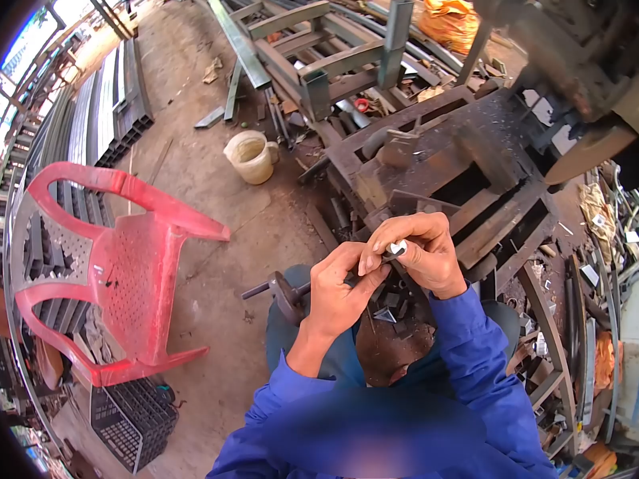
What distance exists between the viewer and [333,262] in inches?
10.94

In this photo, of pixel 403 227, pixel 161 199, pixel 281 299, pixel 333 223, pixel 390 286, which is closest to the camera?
pixel 403 227

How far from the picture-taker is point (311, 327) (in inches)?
11.87

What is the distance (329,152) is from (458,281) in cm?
51.1

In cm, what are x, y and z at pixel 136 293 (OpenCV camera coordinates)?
(-51.7, 14.8, 53.3)

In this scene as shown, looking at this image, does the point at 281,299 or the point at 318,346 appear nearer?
the point at 318,346

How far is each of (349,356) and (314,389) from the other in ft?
0.421

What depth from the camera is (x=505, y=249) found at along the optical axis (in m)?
0.642

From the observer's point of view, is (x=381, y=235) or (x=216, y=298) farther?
(x=216, y=298)

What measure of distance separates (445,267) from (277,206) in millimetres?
708

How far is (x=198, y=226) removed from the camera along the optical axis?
644 millimetres

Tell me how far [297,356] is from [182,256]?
72.8 centimetres

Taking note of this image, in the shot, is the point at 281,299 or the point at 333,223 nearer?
the point at 281,299

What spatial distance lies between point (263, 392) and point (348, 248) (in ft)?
0.891

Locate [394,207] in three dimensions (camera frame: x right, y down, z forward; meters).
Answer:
(0.130, -0.057, 0.415)

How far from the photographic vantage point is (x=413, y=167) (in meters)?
0.426

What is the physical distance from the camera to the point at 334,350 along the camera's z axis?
16.92 inches

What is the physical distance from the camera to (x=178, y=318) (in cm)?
82.4

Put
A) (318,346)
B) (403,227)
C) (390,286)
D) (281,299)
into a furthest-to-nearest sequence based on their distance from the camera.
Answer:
(390,286) → (281,299) → (318,346) → (403,227)

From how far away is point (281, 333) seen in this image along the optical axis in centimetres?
42.3

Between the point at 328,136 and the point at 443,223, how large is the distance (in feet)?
1.720

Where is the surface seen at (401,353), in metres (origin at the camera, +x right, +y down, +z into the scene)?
(0.265, 0.381, 0.719)

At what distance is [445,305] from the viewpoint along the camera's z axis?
27.4 cm
